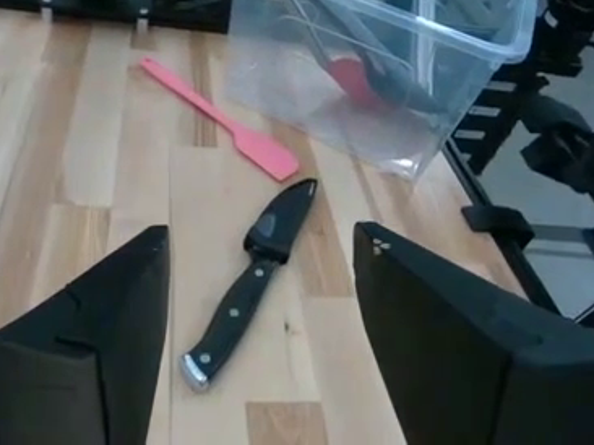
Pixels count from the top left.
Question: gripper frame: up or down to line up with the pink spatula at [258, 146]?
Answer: Shift down.

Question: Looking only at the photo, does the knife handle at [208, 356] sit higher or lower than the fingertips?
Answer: In the photo, the knife handle at [208, 356] appears lower than the fingertips.

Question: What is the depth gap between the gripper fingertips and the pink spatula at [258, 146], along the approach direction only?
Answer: Looks like 35.8 cm.

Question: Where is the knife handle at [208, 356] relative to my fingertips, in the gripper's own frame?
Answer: Move 1.8 cm to the left, 16.1 cm down and 15.5 cm forward.

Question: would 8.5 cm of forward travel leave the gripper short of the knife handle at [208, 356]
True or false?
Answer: True.

